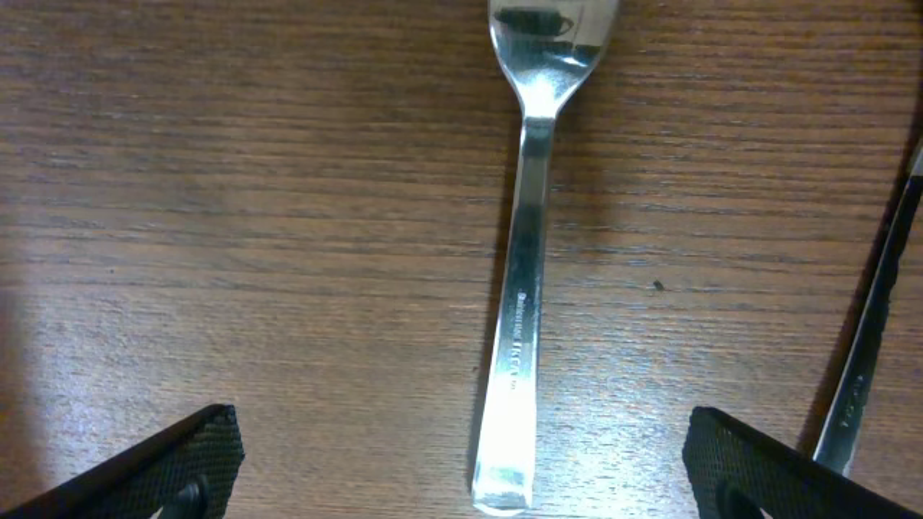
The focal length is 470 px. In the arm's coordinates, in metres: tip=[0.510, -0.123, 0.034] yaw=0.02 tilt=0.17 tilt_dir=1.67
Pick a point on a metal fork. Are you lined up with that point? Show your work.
Metal fork: at (550, 33)
Where the gripper would land: (459, 345)
Gap right in the image ≈ 0.019 m
Gap up in the image ≈ 0.078 m
Image right, in the arm's axes = (cos(yaw), sin(yaw)) = (cos(0.02), sin(0.02)) = (1.000, 0.020)
Image up, in the arm's axes = (-sin(yaw), cos(yaw)) = (-0.020, 1.000)
Move = gap right × image right + gap up × image up = 0.019 × (1.000, 0.020) + 0.078 × (-0.020, 1.000) = (0.017, 0.078) m
Goal = tip + move = (0.510, -0.123) + (0.017, 0.078) = (0.527, -0.045) m
Distance to move = √(0.017² + 0.078²) = 0.080 m
Lined up (within 0.02 m)? 0.080 ≥ 0.02, so no
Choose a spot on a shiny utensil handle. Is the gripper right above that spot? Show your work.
Shiny utensil handle: at (505, 469)
Where the gripper would land: (459, 345)
Gap right in the image ≈ 0.014 m
Gap up in the image ≈ -0.040 m
Image right, in the arm's axes = (cos(yaw), sin(yaw)) = (cos(0.02), sin(0.02)) = (1.000, 0.020)
Image up, in the arm's axes = (-sin(yaw), cos(yaw)) = (-0.020, 1.000)
Move = gap right × image right + gap up × image up = 0.014 × (1.000, 0.020) + (-0.040) × (-0.020, 1.000) = (0.015, -0.040) m
Goal = tip + move = (0.510, -0.123) + (0.015, -0.040) = (0.525, -0.163) m
Distance to move = √(0.015² + (-0.040)²) = 0.043 m
Lined up (within 0.02 m)? 0.043 ≥ 0.02, so no
